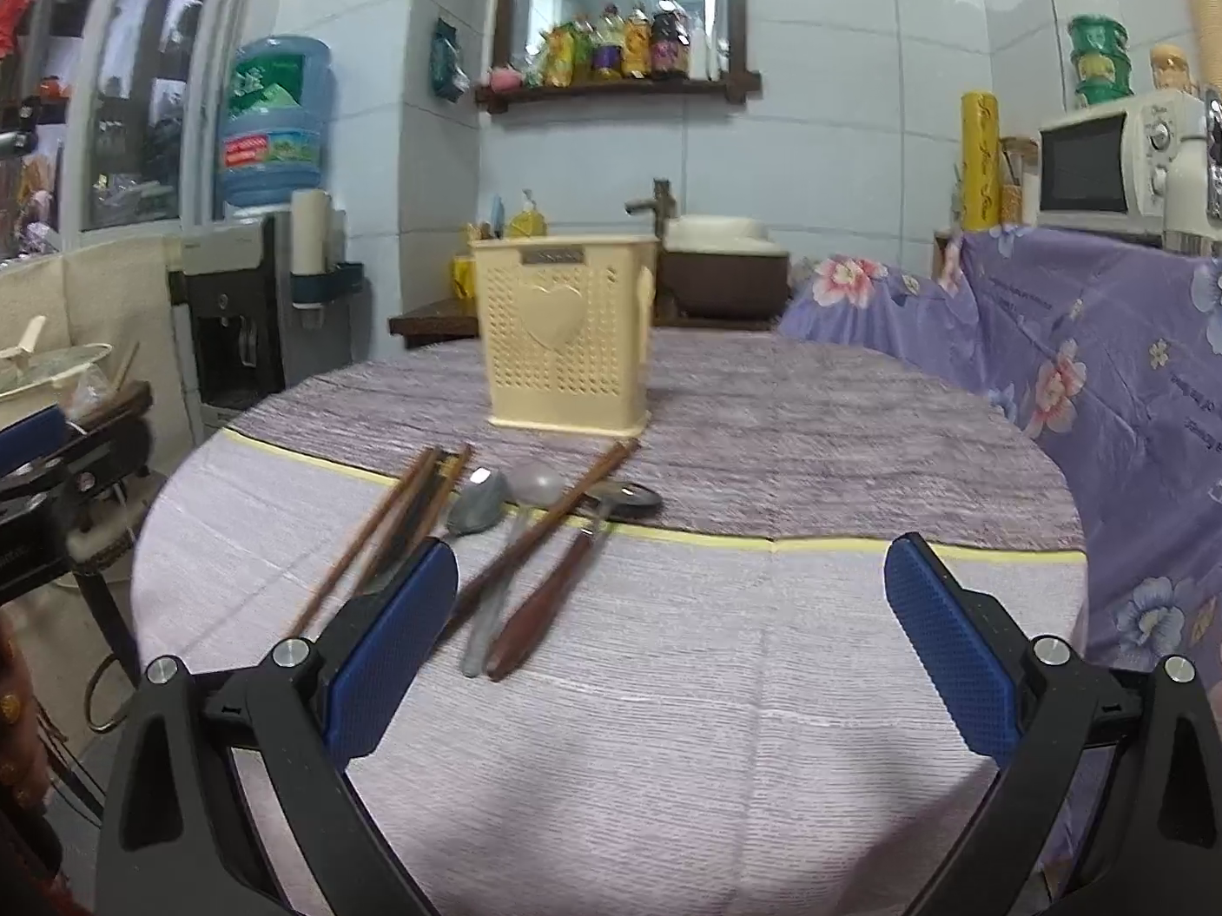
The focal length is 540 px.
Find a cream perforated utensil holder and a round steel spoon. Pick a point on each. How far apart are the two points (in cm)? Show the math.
Cream perforated utensil holder: at (564, 310), depth ≈ 39.6 cm
Round steel spoon: at (531, 623), depth ≈ 20.3 cm
Difference in the image plane ≈ 15.9 cm
Depth difference = 39.6 - 20.3 = 19.3 cm
Straight-line distance = √(difference in the image plane² + depth difference²) = √(15.9² + 19.3²) = 25.0 cm
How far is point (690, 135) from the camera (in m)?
1.303
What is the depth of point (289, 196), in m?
0.891
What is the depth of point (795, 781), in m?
0.133
